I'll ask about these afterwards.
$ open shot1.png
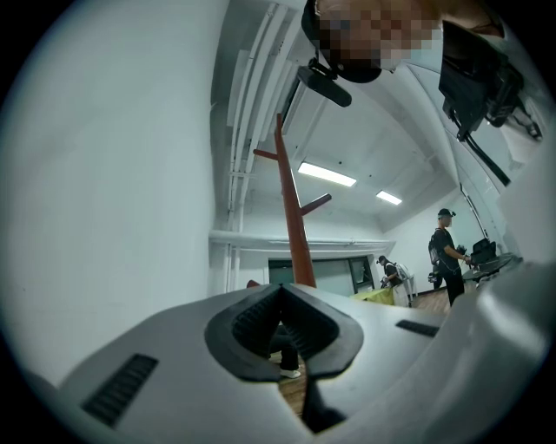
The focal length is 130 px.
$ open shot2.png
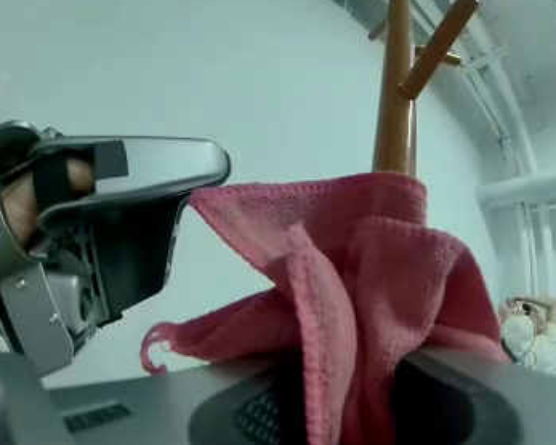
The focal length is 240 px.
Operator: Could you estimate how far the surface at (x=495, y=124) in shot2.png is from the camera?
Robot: 1.34 m
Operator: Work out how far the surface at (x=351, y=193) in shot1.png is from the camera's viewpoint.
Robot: 3.08 m
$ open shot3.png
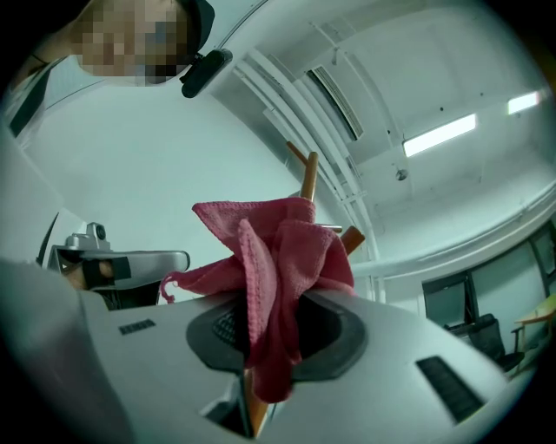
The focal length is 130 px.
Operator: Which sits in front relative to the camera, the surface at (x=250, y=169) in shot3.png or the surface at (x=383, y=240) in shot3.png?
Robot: the surface at (x=250, y=169) in shot3.png
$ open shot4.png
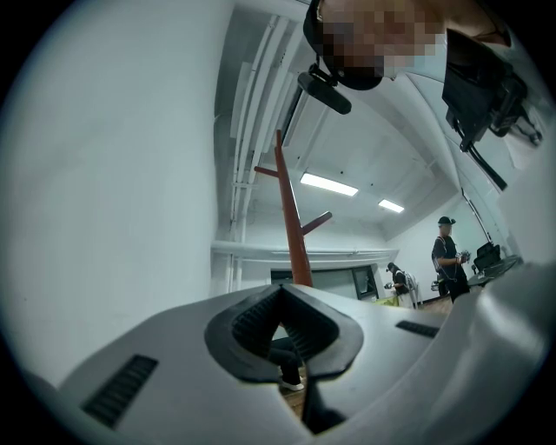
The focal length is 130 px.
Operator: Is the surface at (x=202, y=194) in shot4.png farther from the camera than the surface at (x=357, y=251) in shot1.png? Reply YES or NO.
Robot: NO
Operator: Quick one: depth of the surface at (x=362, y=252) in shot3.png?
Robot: 1.84 m
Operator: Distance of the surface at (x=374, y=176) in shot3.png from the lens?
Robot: 1.66 m
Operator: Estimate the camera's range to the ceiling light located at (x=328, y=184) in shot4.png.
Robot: 1.93 m
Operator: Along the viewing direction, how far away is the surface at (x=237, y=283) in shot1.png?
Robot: 1.93 m
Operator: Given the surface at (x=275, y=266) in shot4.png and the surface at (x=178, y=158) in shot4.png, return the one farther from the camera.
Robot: the surface at (x=275, y=266) in shot4.png
